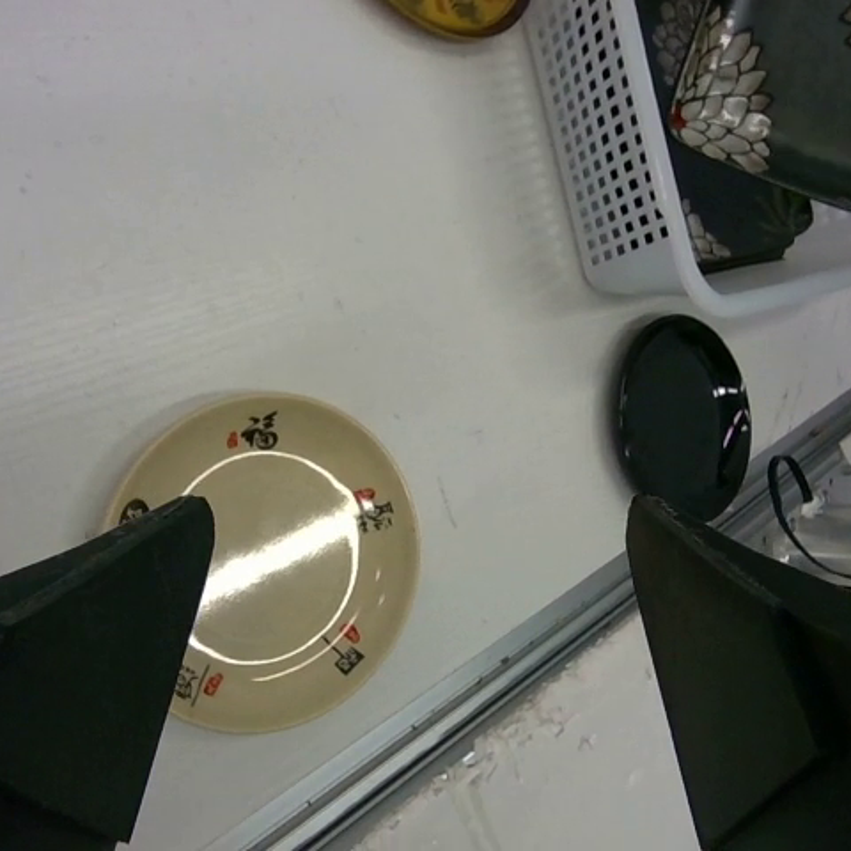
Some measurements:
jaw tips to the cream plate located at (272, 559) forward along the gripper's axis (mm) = 77
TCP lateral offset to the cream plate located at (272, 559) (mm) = 74 left
